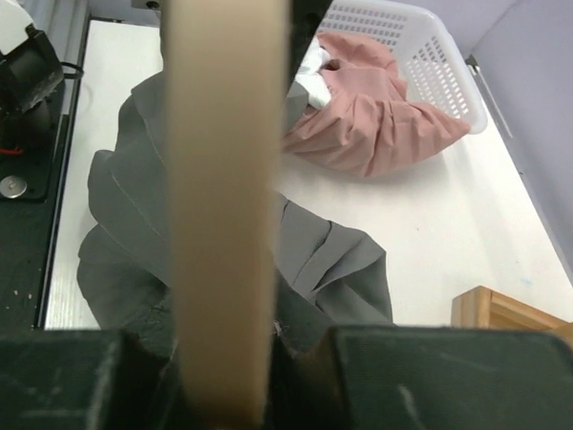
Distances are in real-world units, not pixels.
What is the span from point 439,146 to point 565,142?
0.275 m

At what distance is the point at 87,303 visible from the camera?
39.1 cm

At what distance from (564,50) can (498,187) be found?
24.1 centimetres

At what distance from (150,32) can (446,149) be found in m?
0.517

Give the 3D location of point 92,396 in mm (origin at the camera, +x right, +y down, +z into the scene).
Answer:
(-15, 14, 30)

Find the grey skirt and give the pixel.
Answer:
(129,235)

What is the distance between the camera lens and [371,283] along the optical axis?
0.490 m

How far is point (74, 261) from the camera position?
1.432 feet

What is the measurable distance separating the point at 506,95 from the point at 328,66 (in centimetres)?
40.6

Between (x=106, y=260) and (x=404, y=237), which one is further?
(x=404, y=237)

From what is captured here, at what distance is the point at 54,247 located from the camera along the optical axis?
1.442 ft

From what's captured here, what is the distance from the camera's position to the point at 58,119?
1.671ft

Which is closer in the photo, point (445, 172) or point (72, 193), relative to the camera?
point (72, 193)

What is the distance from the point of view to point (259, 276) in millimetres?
56

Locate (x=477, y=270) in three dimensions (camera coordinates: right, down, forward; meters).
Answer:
(0.261, 0.077, 0.596)

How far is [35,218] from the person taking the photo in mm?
443

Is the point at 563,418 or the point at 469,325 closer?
the point at 563,418

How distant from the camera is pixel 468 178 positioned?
2.239 ft
